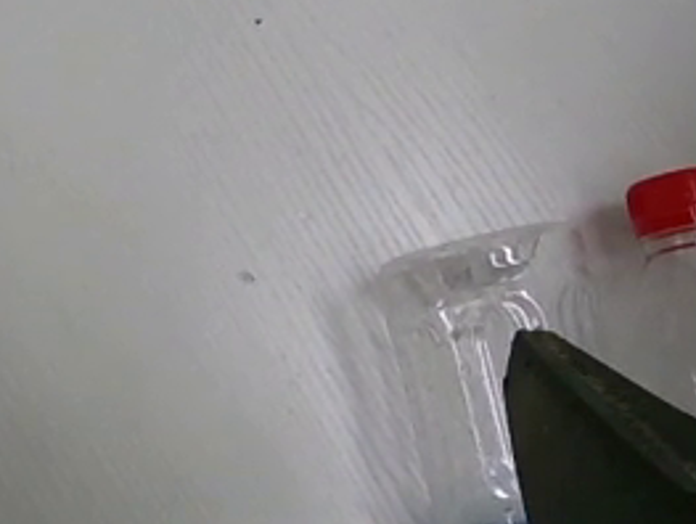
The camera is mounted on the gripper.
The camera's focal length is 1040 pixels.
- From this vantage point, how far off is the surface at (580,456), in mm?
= 118
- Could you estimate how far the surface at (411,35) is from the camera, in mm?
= 374
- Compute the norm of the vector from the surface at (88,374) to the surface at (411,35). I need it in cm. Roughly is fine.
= 16
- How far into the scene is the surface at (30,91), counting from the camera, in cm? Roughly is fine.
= 35
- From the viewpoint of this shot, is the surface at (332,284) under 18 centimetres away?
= No.
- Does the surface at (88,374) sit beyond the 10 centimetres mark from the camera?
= Yes.
